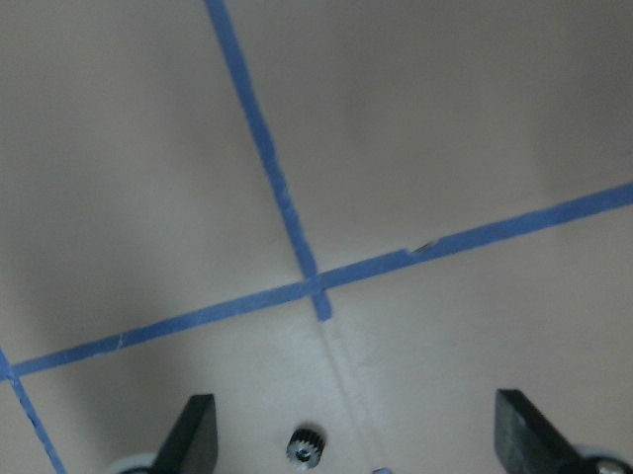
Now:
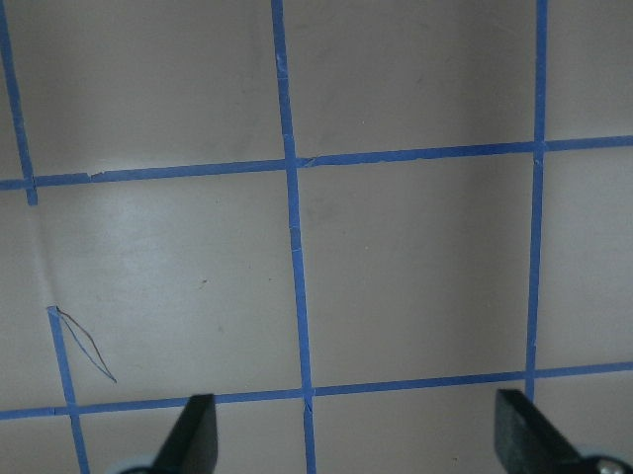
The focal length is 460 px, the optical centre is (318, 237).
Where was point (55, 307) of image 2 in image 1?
[387, 468]
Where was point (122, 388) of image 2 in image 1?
out of view
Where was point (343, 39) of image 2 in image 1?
out of view
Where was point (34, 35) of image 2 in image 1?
[275, 34]
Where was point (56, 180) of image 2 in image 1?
[356, 271]
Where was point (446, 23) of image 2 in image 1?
out of view
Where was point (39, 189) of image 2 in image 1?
[330, 291]
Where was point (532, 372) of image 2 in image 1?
out of view
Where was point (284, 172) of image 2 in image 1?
out of view
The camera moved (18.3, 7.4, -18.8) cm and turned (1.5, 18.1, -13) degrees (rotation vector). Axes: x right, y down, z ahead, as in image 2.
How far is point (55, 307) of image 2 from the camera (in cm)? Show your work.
Same point in image 1: (387, 468)
Lens distortion: small
With the camera's turn undone = (387, 468) rotated by (-1.5, -18.1, 13) degrees = (184, 481)
Parallax in y = 481 - 307 = 174 px
Pixels from centre = 481 - 237 = 244 px
Depth = (focal length * move down - pixels from centre * move ahead) / parallax = (460 * 7.4 - 244 * (-18.8)) / 174 = (3404 - (-4587.2)) / 174 = 7991.2 / 174 = 45.9 cm
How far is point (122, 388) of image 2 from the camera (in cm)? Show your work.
Same point in image 1: out of view, so can't triangulate
Estimated depth ≈ 48.0 cm
